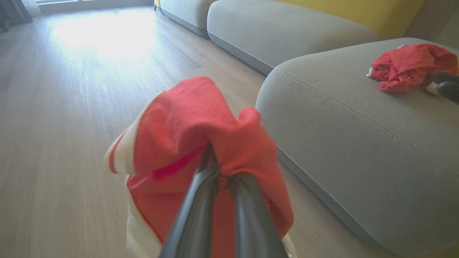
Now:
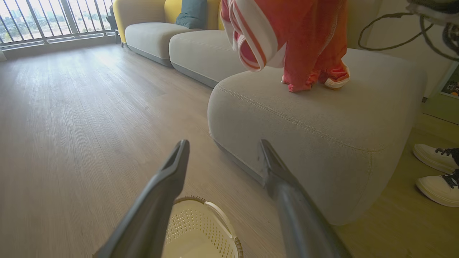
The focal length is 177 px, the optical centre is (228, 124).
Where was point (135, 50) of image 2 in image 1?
[169, 15]
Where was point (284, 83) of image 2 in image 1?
[373, 78]
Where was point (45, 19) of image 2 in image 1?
out of view
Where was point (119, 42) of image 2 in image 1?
[152, 4]
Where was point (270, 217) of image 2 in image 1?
[317, 227]
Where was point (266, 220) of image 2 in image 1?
[313, 230]
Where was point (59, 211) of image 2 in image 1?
[93, 184]
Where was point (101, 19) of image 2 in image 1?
out of view
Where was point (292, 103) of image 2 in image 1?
[386, 107]
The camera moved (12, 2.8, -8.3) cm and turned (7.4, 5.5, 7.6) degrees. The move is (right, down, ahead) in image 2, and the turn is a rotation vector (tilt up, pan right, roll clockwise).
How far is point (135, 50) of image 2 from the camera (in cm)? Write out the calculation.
Same point in image 1: (169, 15)
Lens distortion: small
With the camera's turn undone = (169, 15) rotated by (-7.4, -5.5, -7.6) degrees = (142, 50)
Disparity in x = 142 - 135 = 7 px, too small to triangulate
Depth ≈ 227.1 cm
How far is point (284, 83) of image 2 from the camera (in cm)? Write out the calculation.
Same point in image 1: (373, 78)
Lens distortion: too large to triangulate
Depth ≈ 54.8 cm
